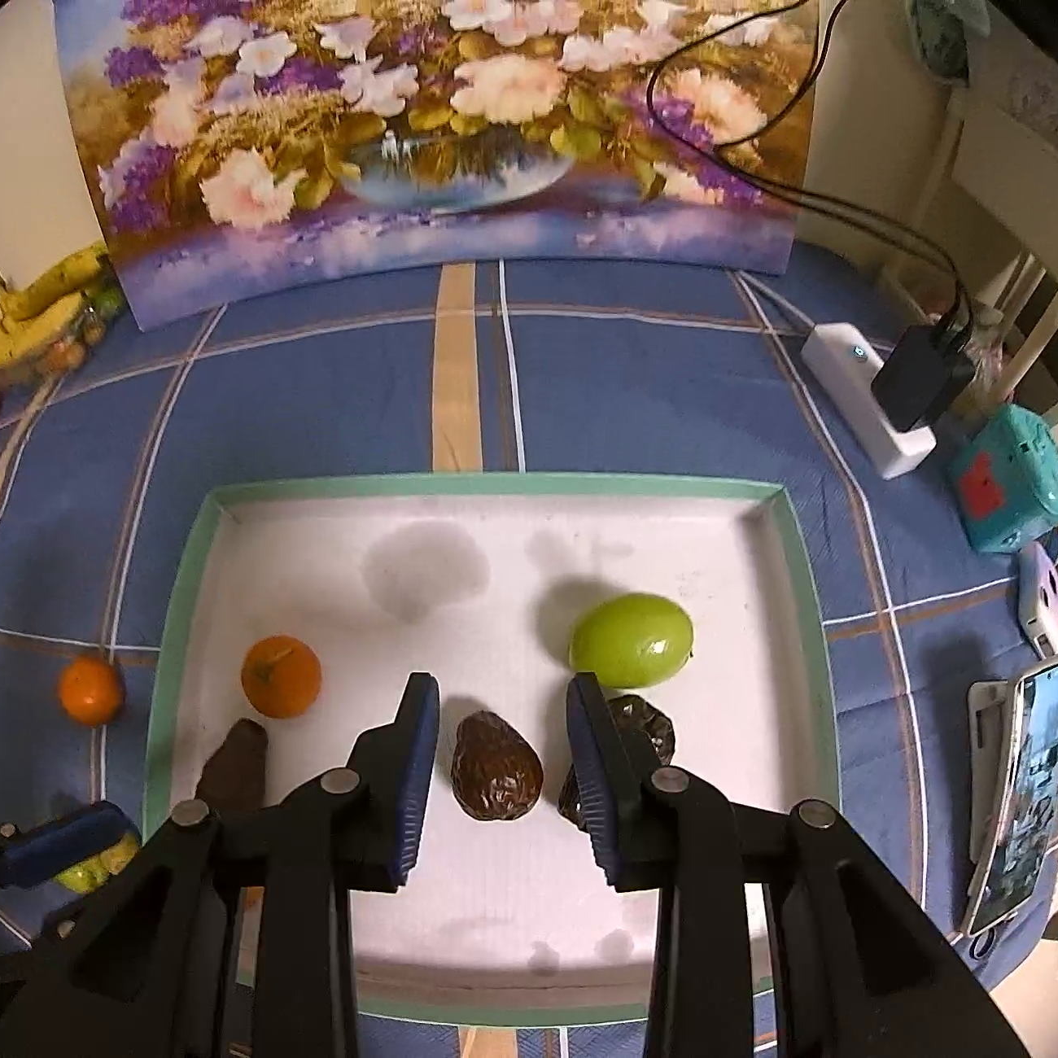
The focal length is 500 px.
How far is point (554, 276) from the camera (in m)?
0.321
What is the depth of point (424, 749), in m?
0.094
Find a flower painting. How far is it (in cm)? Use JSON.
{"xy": [465, 137], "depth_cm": 25.1}
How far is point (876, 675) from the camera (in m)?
0.196
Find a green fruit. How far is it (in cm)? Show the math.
Pixel: (632, 640)
Edge pixels: (631, 593), (631, 688)
Size in pixels = 688 - 593 = 95 px
Real size ≈ 3.6 cm
Depth = focal length × real size / size in pixels = 500 × 3.6 / 95 = 18.9 cm
